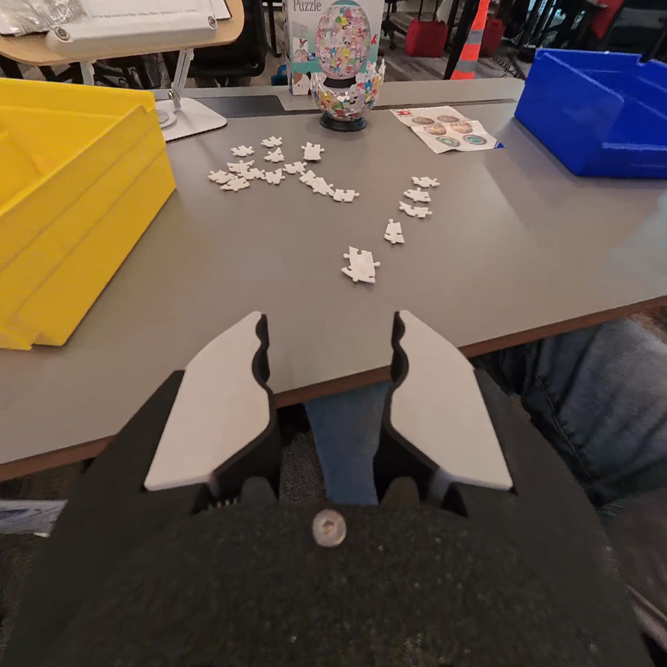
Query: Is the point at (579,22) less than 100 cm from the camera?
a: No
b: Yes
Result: a
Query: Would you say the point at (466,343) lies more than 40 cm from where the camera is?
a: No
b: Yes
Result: a
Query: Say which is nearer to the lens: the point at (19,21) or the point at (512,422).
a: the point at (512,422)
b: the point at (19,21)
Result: a
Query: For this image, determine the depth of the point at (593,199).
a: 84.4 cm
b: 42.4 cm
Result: b
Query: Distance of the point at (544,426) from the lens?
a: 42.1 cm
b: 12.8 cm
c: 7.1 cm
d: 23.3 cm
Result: a
